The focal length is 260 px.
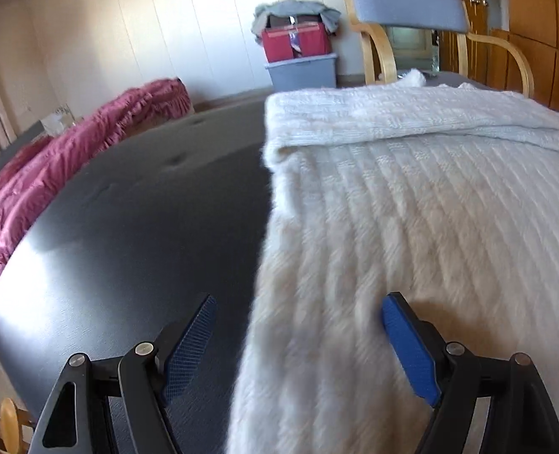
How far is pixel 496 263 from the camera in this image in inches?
4.00

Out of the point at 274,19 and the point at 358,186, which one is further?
the point at 274,19

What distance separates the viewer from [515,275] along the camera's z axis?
0.092 m

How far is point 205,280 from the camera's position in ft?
0.521

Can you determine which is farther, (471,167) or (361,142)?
(361,142)

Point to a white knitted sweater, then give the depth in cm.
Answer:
(449, 208), 13.6 cm

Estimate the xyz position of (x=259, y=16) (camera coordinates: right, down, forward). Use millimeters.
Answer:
(-198, -1675, 1562)

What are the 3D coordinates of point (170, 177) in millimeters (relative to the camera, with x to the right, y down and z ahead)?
(-129, -58, 283)

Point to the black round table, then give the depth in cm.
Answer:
(133,233), 22.2 cm

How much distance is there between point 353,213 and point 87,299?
225 millimetres

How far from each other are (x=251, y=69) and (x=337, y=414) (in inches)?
102.58

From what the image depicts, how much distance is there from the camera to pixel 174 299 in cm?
15.4

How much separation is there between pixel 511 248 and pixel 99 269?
0.317 m

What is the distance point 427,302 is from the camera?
0.102 meters

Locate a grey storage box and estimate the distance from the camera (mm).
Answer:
(303, 74), 1824 mm

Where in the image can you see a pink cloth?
[70, 165]

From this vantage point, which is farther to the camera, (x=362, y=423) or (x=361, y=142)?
(x=361, y=142)

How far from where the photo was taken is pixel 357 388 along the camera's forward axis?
3.37 inches

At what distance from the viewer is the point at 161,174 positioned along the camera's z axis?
0.295 meters

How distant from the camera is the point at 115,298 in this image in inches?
6.61

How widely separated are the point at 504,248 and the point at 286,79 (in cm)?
213.4
